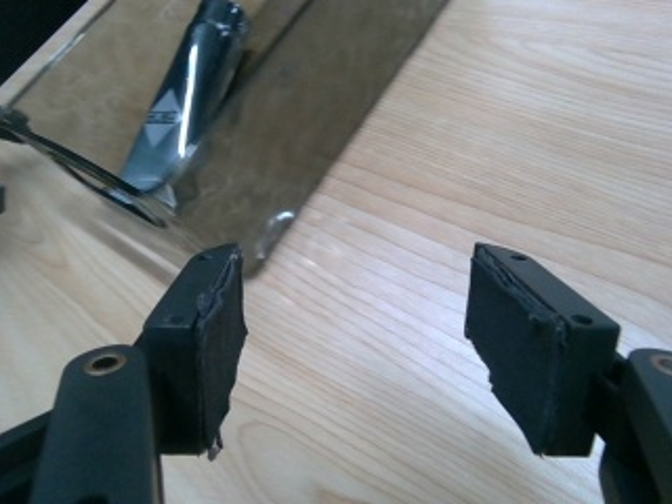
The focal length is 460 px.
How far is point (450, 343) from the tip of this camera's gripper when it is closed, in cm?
8.2

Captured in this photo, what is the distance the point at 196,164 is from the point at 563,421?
0.156 metres

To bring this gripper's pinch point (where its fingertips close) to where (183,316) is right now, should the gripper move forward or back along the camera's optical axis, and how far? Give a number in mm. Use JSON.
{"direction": "back", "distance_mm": 41}

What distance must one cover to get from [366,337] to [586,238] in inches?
3.70

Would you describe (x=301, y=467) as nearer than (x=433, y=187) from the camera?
Yes

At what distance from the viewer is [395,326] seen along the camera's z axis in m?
0.188

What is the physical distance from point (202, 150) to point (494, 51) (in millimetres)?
163

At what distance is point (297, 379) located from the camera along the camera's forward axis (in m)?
0.191

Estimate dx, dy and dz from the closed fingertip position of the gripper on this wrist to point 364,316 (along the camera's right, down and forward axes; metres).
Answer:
(0.008, 0.021, 0.082)

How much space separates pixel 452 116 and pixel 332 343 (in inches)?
5.04

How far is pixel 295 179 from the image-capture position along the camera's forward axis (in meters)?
0.226

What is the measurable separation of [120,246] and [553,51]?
0.849ft

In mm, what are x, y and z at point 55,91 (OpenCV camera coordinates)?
(-162, -93, 255)

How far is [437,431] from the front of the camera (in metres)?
0.164

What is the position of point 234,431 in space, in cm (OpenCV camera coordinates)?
(-4.3, 7.5, 18.9)

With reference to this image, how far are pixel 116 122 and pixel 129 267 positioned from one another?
102 millimetres

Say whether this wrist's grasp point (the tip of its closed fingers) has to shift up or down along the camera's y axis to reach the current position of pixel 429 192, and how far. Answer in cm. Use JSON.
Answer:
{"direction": "up", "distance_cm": 3.4}

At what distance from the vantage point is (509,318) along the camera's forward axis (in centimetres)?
8.5

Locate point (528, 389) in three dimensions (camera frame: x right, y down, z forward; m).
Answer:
(0.033, 0.024, 0.079)

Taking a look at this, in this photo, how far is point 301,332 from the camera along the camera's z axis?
201mm

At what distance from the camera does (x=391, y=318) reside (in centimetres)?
19.1

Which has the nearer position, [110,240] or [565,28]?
[565,28]

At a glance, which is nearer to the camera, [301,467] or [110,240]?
[301,467]

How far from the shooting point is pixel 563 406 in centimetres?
7.3

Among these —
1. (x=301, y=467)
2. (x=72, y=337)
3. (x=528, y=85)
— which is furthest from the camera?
(x=72, y=337)

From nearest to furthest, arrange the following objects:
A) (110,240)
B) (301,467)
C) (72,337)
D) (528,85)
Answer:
(301,467) → (528,85) → (72,337) → (110,240)

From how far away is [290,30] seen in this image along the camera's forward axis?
0.194 meters
